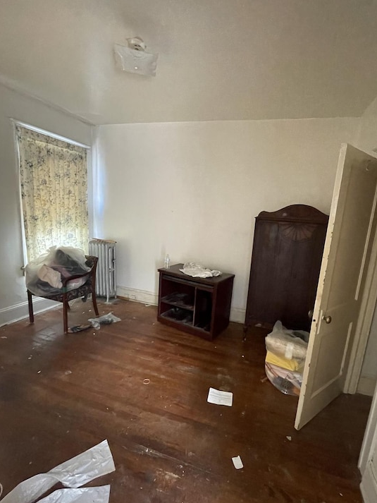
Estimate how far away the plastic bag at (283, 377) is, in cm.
202.7
